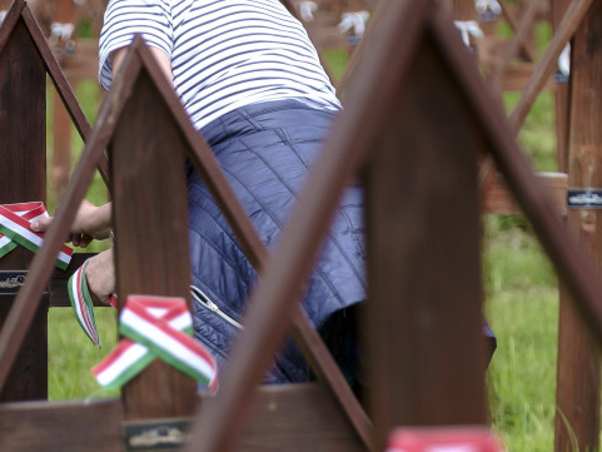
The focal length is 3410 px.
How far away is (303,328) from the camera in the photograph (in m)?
4.55

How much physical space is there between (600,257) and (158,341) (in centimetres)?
667

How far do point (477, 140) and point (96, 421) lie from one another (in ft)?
5.71

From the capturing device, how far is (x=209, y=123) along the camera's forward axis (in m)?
6.37

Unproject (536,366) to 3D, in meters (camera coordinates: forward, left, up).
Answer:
(13.50, -0.93, -0.55)

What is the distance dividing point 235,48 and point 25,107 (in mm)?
898

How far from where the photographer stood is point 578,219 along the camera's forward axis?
36.0 feet

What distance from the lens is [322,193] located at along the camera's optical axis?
2746mm

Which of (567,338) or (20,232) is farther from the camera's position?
(567,338)

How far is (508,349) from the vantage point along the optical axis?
14.0 meters

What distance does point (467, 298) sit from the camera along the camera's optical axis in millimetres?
2803

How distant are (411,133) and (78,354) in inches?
452

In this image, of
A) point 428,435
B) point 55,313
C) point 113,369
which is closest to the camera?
point 428,435

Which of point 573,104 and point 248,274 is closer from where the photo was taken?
point 248,274

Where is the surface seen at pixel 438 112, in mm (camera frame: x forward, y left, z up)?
(2825, -114, 94)

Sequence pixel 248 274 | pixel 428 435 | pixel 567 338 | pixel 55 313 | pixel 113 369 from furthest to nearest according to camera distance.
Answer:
1. pixel 55 313
2. pixel 567 338
3. pixel 248 274
4. pixel 113 369
5. pixel 428 435

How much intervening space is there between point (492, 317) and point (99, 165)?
10.9 metres

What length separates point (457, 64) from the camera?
278cm

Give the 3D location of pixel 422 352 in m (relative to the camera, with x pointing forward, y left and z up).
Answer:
(2.80, -0.10, -0.10)

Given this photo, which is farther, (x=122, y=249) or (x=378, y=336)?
(x=122, y=249)

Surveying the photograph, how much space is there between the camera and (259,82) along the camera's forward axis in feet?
21.0

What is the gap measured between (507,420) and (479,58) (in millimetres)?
11840

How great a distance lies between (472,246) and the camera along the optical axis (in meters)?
2.79
